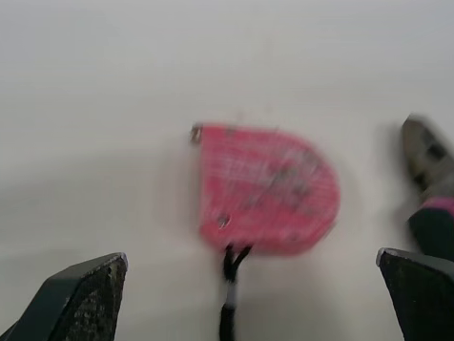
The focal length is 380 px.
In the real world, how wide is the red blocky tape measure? Roughly 0.055 m
